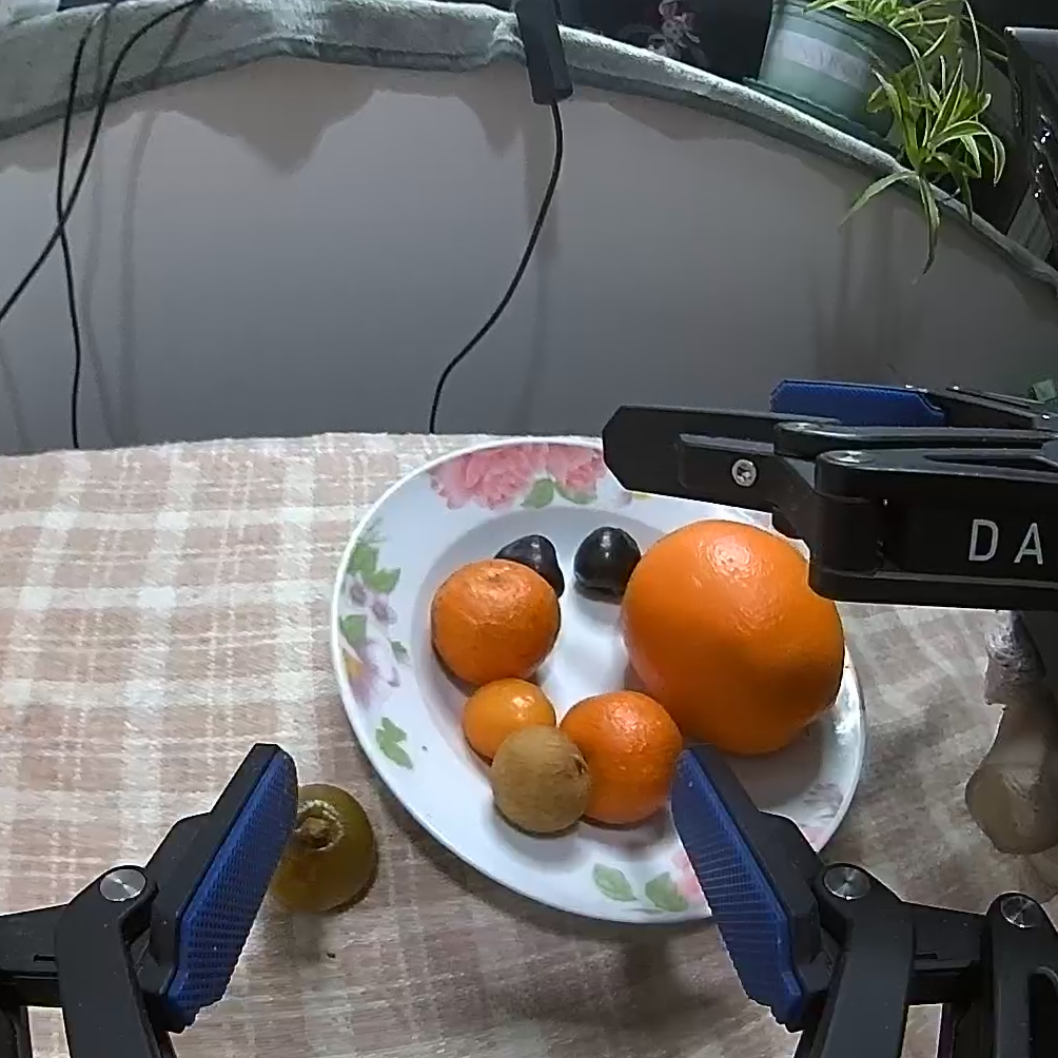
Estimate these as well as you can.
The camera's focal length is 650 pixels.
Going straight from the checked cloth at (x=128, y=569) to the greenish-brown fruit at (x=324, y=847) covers 5.2 inches.
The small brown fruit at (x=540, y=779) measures 0.9 inches across.
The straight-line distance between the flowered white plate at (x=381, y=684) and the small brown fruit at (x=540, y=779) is 2.0 inches.
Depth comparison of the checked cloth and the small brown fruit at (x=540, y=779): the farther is the checked cloth.
